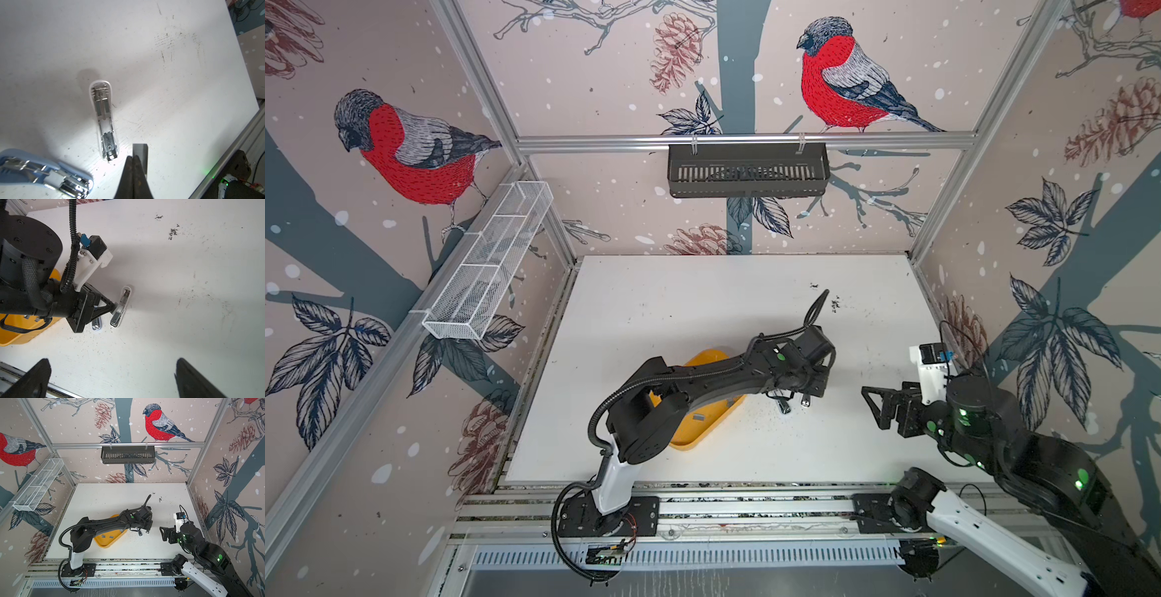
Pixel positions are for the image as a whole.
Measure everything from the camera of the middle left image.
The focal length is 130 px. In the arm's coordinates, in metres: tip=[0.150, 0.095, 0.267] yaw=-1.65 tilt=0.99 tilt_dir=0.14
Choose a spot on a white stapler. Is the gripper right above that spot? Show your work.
White stapler: pixel (125, 294)
Where the gripper would land: (145, 364)
Error right in the picture: about -0.038 m
Error up in the picture: about 0.174 m
Picture right, in the arm's axes = (cos(yaw), sin(yaw)) = (cos(-1.65), sin(-1.65)) = (-0.079, -0.997)
Picture up, in the arm's axes = (-sin(yaw), cos(yaw)) = (0.997, -0.079)
Move = error right * picture right + error up * picture up = -0.038 * (-0.079, -0.997) + 0.174 * (0.997, -0.079) = (0.176, 0.024) m
New position = tip + move = (0.150, 0.095) + (0.176, 0.024) = (0.326, 0.119) m
Distance to move = sqrt(0.176^2 + 0.024^2) = 0.178 m
Lined up (within 0.02 m)? 0.178 >= 0.02, so no
